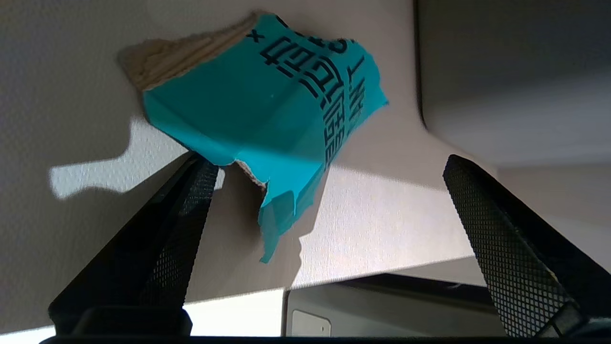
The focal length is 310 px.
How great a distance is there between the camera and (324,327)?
0.566 metres
